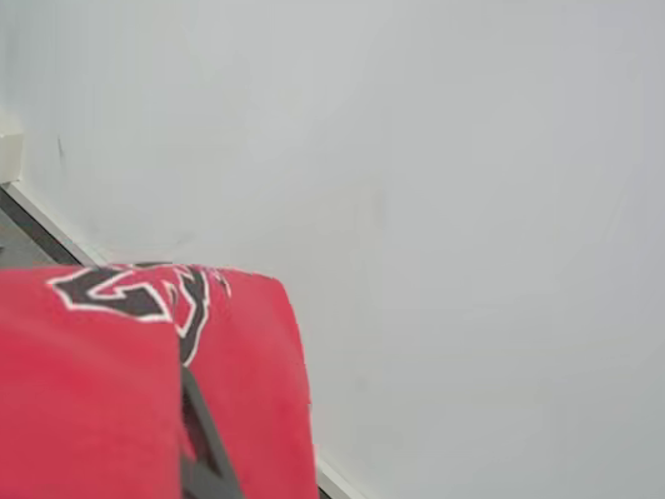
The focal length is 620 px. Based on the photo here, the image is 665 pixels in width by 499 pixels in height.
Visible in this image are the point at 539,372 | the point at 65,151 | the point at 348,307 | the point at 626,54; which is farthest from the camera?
the point at 65,151

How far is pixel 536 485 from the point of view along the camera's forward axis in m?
0.58

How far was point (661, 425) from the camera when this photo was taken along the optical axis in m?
0.52

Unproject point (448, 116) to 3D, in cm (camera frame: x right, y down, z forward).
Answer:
(8.7, -10.4, 55.7)

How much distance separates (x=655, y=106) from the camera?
484 millimetres

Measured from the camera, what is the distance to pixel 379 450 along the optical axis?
66.0 cm

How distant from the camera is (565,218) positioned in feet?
1.72

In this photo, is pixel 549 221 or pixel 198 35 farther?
pixel 198 35

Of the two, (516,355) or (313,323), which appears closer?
(516,355)

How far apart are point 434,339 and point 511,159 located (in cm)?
16.8

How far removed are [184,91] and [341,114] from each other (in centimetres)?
20.3

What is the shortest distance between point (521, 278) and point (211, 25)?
393mm

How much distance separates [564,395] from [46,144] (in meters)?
0.74

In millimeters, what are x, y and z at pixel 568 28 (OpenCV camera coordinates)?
(155, -149, 502)

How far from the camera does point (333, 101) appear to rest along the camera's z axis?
0.61 meters

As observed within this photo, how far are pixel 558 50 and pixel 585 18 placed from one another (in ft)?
0.08

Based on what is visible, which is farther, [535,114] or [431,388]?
[431,388]

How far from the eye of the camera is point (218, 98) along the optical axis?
679mm

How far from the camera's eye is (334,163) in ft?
2.04

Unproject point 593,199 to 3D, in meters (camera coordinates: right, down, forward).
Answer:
(0.181, -0.033, 0.514)

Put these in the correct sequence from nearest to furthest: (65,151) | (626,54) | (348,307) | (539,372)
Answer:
(626,54) < (539,372) < (348,307) < (65,151)

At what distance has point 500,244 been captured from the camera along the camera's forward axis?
1.821 feet

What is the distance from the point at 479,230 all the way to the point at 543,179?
6.1 centimetres
